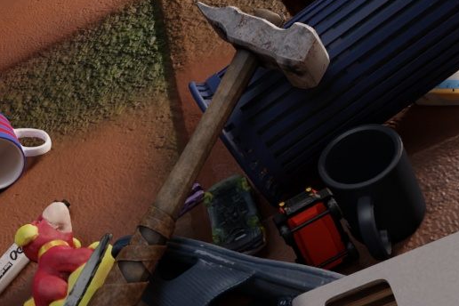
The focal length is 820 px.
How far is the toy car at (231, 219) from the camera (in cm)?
76.6
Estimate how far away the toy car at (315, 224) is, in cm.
66.7
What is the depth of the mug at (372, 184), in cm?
67.7
